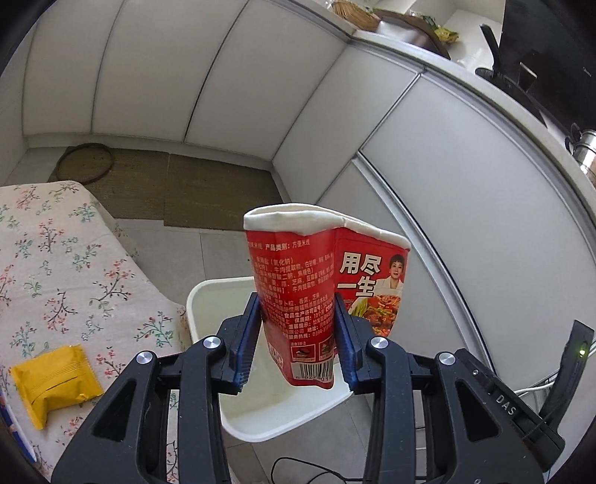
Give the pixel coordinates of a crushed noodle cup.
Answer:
(324, 282)

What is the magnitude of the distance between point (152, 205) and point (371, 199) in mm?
647

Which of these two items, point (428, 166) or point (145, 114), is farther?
point (145, 114)

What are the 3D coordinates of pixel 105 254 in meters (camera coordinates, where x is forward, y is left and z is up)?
(0.228, 0.258, -0.015)

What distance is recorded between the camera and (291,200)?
84.9cm

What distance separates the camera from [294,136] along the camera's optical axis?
85.2 centimetres

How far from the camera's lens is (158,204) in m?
0.63

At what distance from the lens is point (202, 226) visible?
26.69 inches

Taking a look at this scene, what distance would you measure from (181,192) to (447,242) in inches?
31.15

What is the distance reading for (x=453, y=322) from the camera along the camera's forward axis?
36.5 cm

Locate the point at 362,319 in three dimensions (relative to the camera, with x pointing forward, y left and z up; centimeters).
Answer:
(9.7, -2.9, -3.4)

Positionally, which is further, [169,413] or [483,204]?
[483,204]

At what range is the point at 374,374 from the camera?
64mm

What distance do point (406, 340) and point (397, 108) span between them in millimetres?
571

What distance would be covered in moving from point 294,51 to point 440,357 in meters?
0.89

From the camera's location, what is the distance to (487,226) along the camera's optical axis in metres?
0.33

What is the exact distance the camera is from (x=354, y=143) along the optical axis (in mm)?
606

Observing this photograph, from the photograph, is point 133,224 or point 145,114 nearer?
point 133,224
